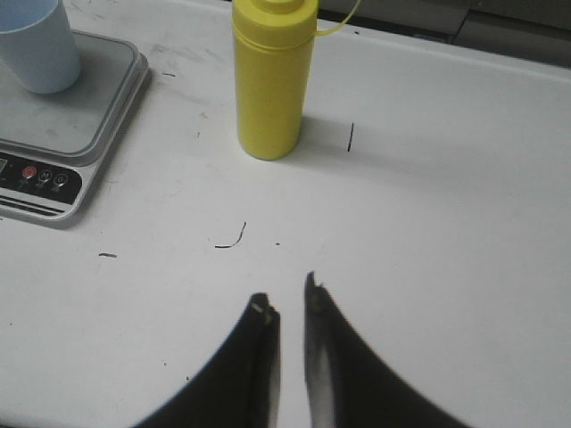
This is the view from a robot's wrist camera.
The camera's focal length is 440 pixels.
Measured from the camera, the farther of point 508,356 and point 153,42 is point 153,42.
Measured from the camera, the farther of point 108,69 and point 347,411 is point 108,69.
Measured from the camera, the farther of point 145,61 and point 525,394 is point 145,61.
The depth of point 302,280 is 15.2in.
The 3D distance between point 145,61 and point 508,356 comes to 17.3in.
